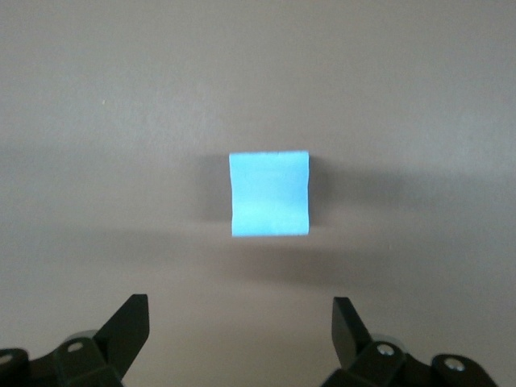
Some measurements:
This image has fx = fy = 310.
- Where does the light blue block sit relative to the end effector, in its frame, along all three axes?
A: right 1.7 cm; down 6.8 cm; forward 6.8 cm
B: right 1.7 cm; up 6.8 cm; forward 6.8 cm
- B
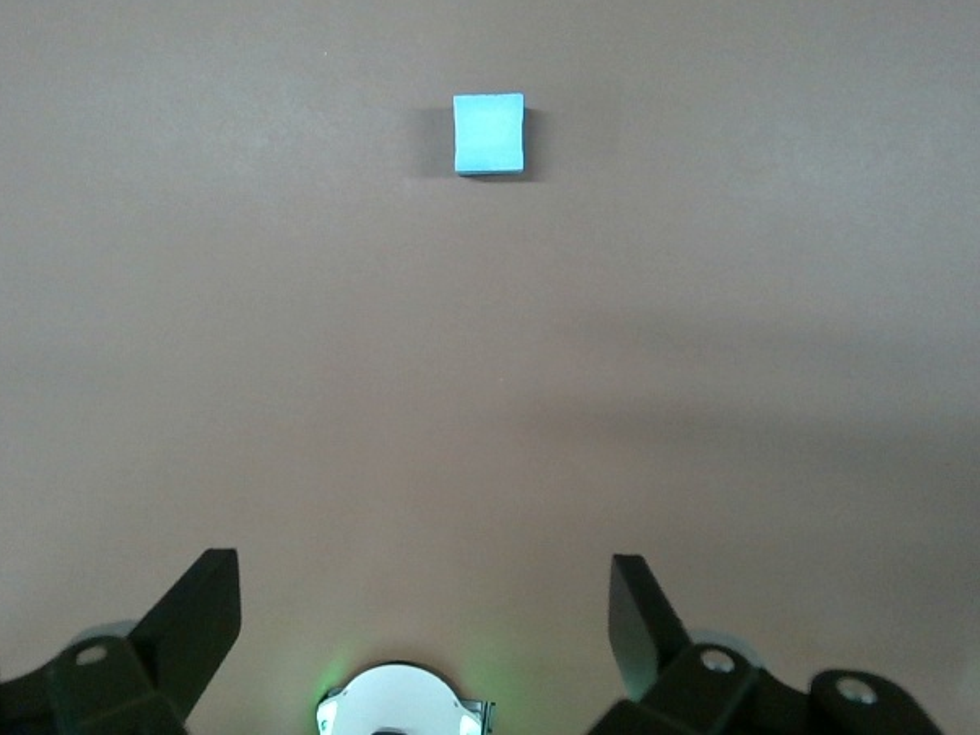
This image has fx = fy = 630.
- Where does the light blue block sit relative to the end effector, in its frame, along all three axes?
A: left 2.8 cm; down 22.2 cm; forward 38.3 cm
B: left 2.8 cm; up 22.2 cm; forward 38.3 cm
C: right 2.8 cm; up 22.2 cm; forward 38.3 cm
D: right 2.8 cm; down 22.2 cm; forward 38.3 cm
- C
